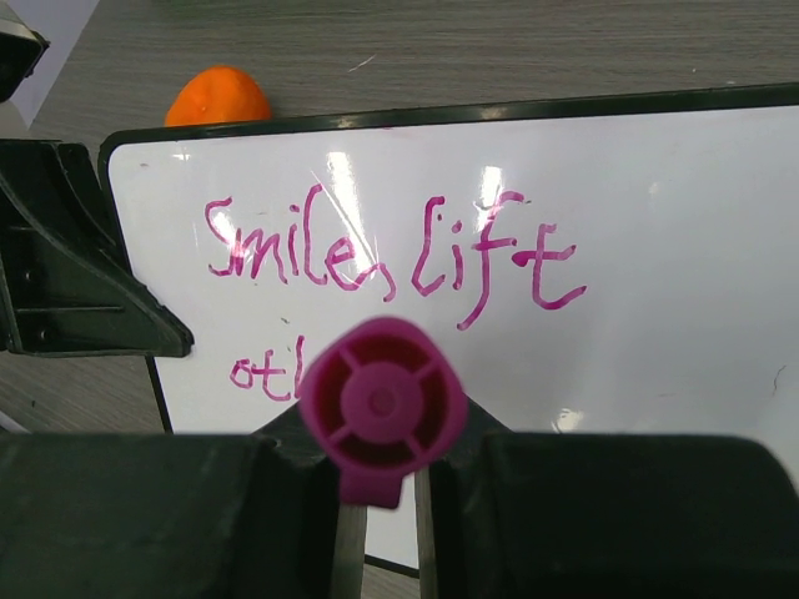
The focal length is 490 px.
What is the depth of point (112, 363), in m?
0.393
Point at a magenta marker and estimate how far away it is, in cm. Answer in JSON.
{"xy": [383, 406], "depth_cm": 6.0}
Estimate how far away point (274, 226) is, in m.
0.197
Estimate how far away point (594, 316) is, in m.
0.161
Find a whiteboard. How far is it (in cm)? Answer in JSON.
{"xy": [597, 267], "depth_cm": 15.6}
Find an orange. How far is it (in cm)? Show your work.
Location: (222, 94)
Edge pixels: (176, 98), (261, 91)
Size in pixels = √((261 - 176)² + (98 - 91)²) = 85 px
Actual size ≈ 6.7 cm
Distance = focal length × actual size / size in pixels = 490 × 6.7 / 85 = 38.6 cm
